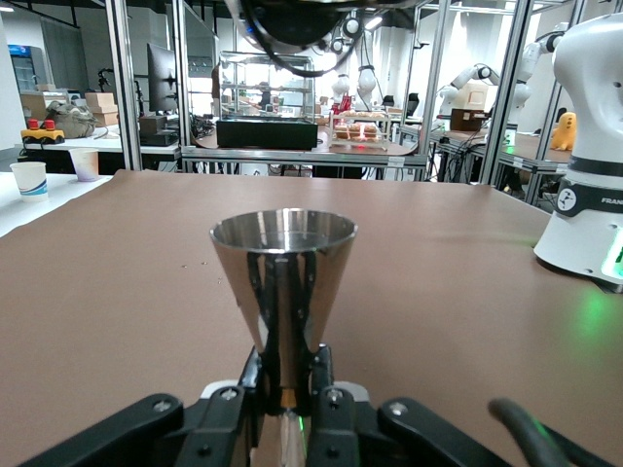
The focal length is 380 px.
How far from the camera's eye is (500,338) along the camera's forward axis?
1.461 feet

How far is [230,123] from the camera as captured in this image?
172.6cm

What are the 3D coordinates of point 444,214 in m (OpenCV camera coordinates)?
(0.318, -0.056, 0.923)

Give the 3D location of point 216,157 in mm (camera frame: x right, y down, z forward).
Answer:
(-445, -366, 1714)

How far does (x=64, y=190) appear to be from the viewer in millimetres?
984

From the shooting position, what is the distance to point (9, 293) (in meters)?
0.48

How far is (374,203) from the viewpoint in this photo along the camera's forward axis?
0.98 m

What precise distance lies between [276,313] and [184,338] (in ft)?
1.12

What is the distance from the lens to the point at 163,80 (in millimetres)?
1942

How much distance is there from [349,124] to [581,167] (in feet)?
5.07

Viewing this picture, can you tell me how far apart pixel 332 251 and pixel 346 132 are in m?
2.03

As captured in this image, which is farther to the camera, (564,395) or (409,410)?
(564,395)

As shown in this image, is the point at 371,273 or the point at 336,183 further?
the point at 336,183

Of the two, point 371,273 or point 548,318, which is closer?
point 548,318

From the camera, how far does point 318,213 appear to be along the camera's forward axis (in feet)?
0.46

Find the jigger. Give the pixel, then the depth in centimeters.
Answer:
[284,277], 10.5 centimeters

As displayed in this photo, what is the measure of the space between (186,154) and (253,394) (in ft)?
5.69

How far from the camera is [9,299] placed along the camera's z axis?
0.47 metres
